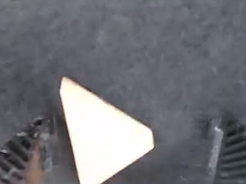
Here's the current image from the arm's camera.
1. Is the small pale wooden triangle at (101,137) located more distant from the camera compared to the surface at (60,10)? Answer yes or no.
Yes
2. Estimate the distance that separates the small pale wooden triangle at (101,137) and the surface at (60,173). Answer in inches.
0.9 inches
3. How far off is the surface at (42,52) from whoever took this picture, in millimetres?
106 millimetres
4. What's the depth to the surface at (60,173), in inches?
5.2 inches
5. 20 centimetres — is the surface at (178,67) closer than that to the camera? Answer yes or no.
Yes
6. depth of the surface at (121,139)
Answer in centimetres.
12.3 centimetres
